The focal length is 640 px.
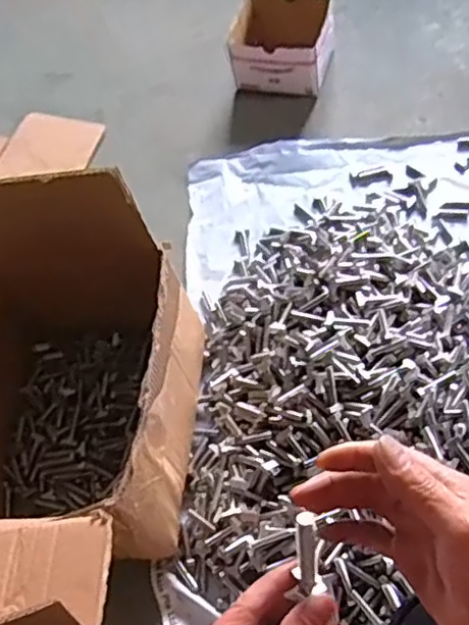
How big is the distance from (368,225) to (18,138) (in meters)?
0.63

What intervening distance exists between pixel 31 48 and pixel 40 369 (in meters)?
0.76

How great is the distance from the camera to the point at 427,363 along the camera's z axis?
0.76 meters

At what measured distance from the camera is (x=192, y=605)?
71.3cm

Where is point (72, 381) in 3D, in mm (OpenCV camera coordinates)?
(-210, 101, 884)

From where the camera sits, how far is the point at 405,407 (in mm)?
724

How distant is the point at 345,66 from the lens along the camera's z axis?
119.2 cm

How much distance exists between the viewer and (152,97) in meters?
1.25

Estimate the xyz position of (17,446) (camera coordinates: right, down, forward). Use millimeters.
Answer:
(-270, 177, 833)

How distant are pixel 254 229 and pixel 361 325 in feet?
0.97

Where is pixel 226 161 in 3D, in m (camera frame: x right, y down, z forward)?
(-0.004, -0.228, 1.122)

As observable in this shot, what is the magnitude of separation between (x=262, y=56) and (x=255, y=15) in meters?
0.09

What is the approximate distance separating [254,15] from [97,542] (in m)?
0.94

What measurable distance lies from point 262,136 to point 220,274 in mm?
287

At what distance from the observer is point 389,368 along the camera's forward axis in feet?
2.48

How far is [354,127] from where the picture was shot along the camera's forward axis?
3.735 feet

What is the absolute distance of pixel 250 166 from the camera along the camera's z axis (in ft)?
3.63

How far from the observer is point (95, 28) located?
4.632 feet
